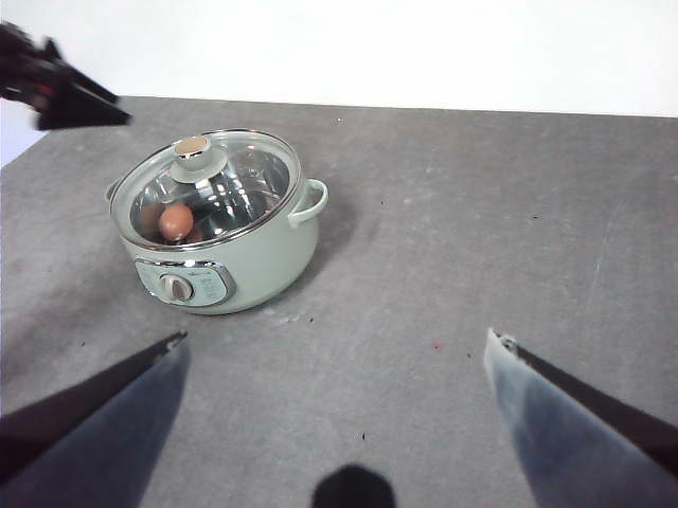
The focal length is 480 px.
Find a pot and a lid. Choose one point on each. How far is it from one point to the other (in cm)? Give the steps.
Pot: pixel (237, 270), depth ≈ 54.7 cm
Lid: pixel (229, 175), depth ≈ 66.1 cm
Offset across the image ≈ 13.3 cm
Depth offset = 66.1 - 54.7 = 11.4 cm
Total distance = sqrt(offset across the image^2 + depth offset^2) = sqrt(13.3^2 + 11.4^2) = 17.5 cm
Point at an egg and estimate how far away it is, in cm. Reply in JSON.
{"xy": [175, 220], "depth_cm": 63.6}
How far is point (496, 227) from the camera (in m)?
0.663
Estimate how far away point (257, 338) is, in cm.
58.9
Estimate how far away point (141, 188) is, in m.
0.635
